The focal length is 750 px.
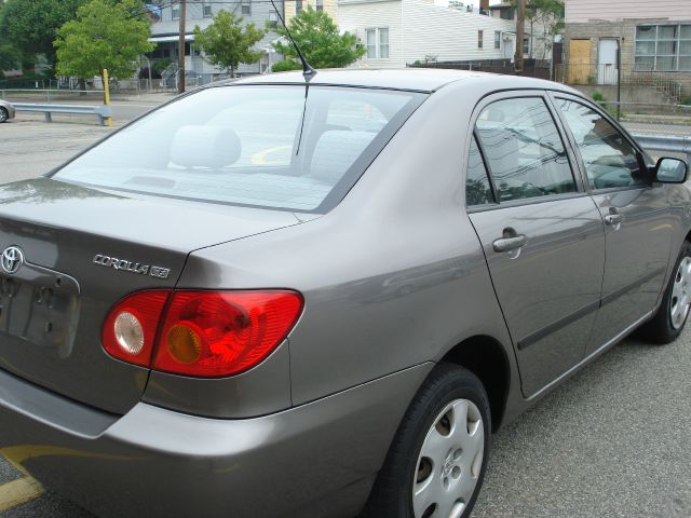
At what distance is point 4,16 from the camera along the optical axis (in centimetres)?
4869

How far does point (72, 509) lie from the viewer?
9.16 ft

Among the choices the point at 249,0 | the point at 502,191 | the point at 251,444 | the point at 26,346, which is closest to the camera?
the point at 251,444

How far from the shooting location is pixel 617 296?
3.69m

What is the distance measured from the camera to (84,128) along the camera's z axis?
23250mm

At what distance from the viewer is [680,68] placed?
30.5m

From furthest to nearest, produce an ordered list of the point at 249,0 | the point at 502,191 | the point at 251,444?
1. the point at 249,0
2. the point at 502,191
3. the point at 251,444

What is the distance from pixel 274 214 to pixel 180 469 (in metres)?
0.80

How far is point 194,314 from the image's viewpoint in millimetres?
1921

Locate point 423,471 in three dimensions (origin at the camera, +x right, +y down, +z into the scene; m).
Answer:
(0.26, 0.70, 2.46)

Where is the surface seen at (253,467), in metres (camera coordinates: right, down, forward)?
(-0.23, 0.52, 1.88)

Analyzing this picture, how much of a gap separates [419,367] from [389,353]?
153mm

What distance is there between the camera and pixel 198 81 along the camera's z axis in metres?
46.9

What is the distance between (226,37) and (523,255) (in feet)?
126

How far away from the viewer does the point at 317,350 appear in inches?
78.7

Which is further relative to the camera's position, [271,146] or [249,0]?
[249,0]

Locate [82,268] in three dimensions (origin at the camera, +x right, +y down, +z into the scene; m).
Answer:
(-0.73, 0.03, 2.10)

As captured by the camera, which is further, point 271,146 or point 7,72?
point 7,72

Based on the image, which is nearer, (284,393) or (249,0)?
(284,393)

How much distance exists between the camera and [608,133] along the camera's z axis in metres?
3.93

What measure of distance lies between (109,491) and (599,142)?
9.51 ft

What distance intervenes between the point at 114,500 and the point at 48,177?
1578 millimetres

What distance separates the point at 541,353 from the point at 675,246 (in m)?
1.79
